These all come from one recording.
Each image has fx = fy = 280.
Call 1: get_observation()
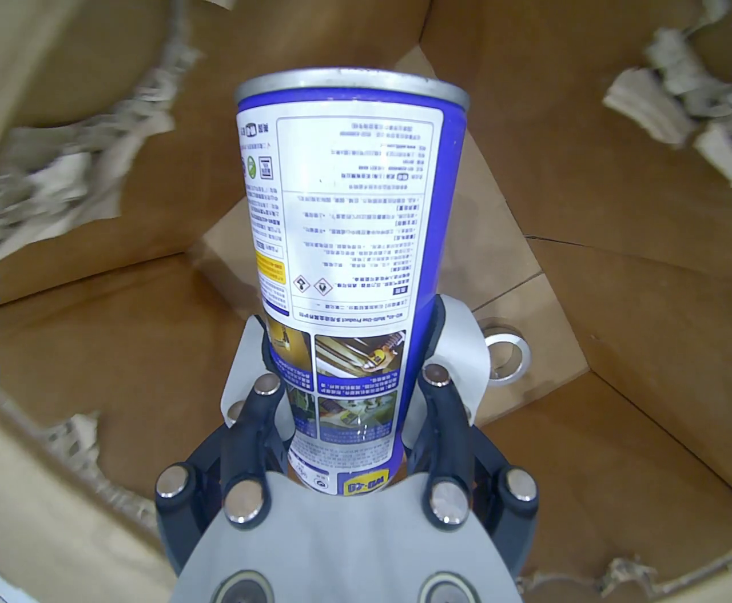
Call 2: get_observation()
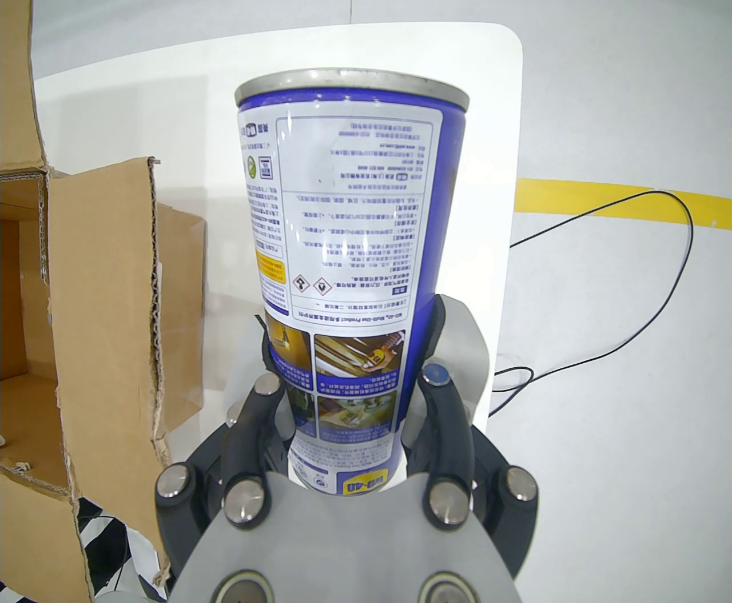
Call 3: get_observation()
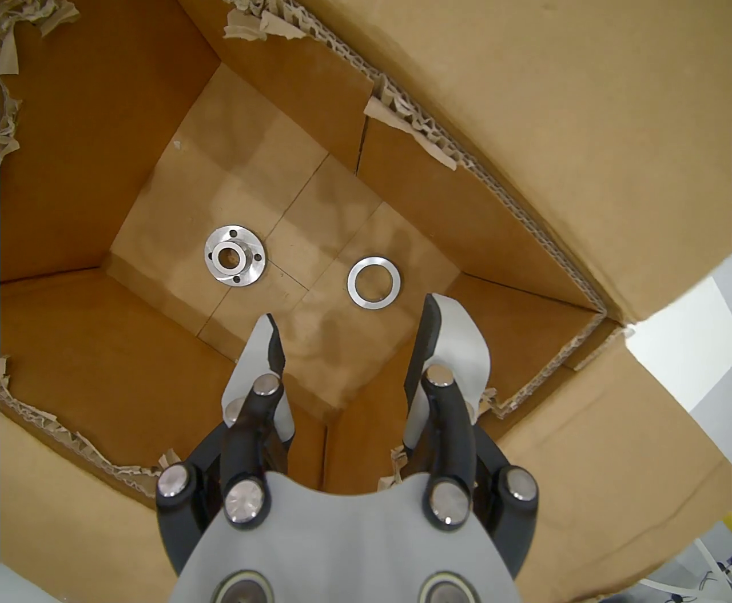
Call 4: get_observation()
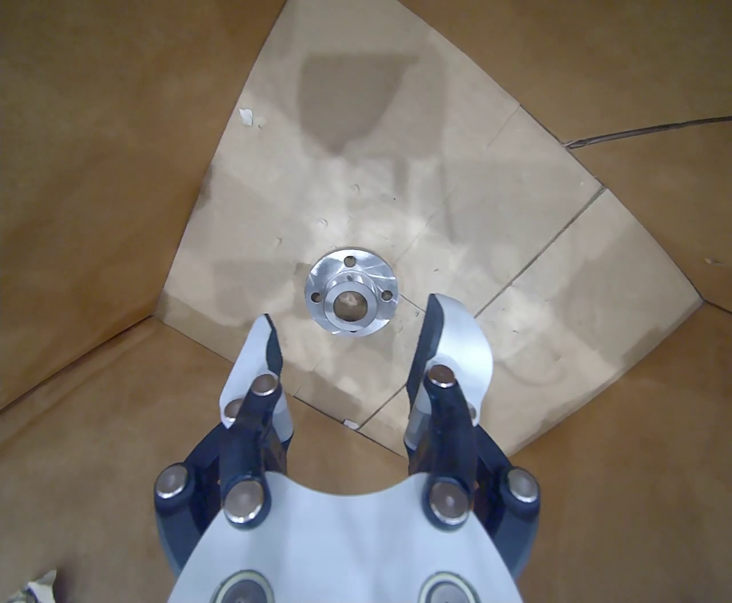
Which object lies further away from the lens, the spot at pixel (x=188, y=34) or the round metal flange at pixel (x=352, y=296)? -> The round metal flange at pixel (x=352, y=296)
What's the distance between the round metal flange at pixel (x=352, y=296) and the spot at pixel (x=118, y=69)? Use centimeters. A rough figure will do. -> 14 centimetres
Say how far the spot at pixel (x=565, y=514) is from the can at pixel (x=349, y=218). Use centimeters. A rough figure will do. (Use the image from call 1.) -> 23 centimetres
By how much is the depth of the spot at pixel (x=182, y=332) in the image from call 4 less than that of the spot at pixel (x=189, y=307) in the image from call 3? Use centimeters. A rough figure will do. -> 8 centimetres
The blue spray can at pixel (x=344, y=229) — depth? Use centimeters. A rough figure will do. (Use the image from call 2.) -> 7 centimetres
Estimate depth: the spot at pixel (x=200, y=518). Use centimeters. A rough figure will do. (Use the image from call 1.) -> 6 centimetres
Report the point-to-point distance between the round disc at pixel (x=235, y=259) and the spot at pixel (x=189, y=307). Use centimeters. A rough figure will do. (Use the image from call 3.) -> 7 centimetres
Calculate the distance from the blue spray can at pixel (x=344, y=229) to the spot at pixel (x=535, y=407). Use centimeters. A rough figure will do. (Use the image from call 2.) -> 101 centimetres
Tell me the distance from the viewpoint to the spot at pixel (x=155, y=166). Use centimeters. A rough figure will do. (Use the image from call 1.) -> 10 centimetres
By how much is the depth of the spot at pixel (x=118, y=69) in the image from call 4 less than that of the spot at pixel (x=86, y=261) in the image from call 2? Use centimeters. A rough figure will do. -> 8 centimetres
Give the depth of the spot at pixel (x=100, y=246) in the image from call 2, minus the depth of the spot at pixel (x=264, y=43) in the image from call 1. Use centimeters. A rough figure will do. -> 6 centimetres
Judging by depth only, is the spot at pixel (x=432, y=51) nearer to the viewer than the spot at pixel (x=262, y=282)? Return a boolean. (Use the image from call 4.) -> True
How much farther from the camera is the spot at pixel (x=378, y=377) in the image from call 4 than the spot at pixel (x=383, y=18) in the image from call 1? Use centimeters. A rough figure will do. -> 9 centimetres
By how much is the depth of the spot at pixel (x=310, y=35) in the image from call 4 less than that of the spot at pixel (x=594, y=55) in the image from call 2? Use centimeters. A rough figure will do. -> 64 centimetres
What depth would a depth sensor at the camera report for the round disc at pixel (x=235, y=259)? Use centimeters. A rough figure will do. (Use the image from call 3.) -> 27 centimetres
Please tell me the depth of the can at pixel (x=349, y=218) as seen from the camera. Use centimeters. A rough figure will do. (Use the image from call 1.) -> 6 centimetres
